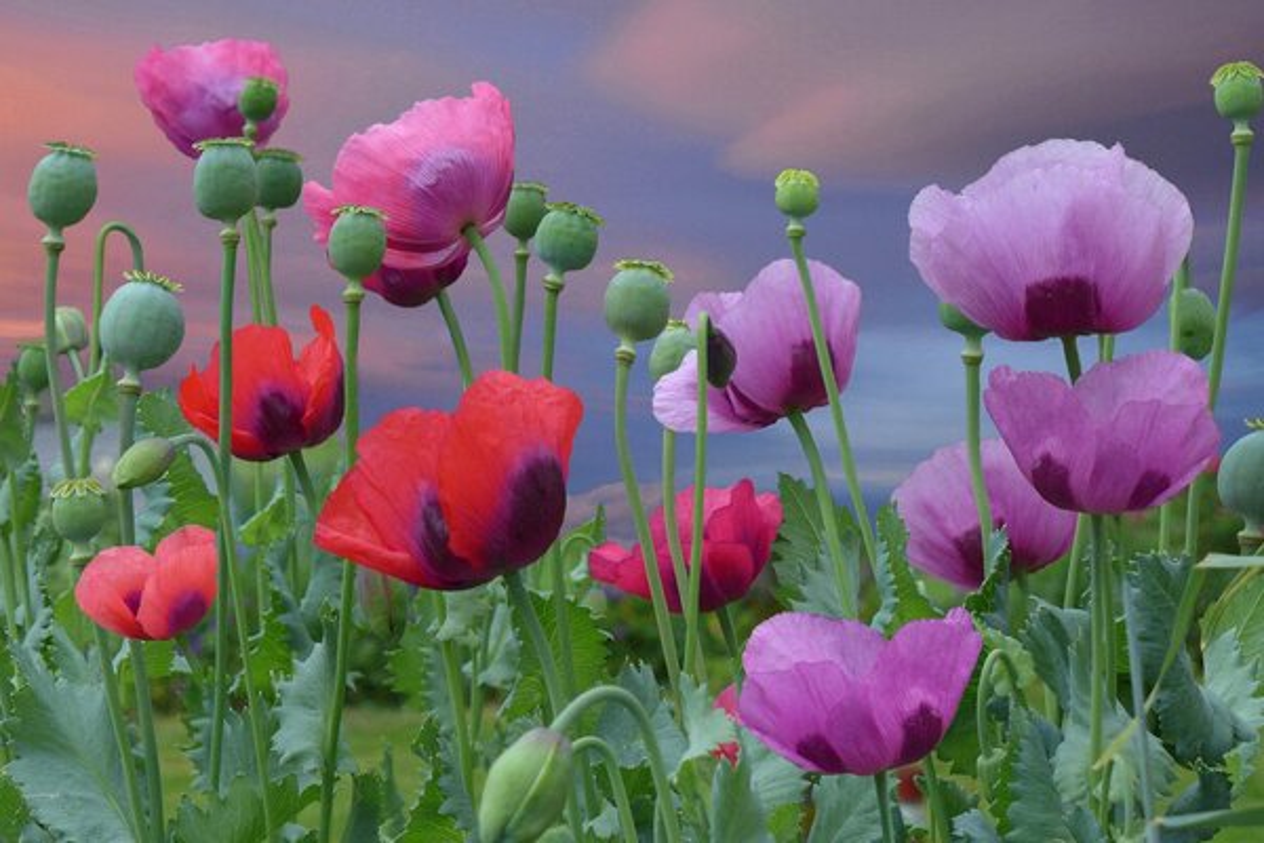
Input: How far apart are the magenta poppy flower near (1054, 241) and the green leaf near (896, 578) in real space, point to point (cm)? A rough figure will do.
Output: 24 cm
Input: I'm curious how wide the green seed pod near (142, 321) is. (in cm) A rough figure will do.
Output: 4 cm
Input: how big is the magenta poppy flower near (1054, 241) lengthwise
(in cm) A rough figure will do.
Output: 10 cm
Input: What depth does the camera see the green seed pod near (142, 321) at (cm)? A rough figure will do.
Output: 115 cm
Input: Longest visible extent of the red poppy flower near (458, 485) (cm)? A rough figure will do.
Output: 10 cm
